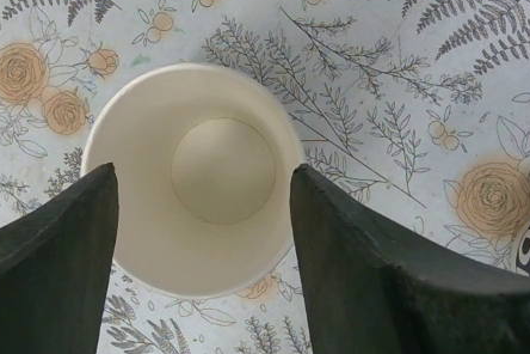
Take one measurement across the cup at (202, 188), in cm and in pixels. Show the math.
Real size ≈ 8.8 cm
Edges: (158, 69), (239, 288)
Size in the image = √((239 - 158)² + (288 - 69)²) = 233 px
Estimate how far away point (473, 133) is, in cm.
28.4
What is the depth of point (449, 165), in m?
0.285
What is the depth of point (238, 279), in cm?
19.1
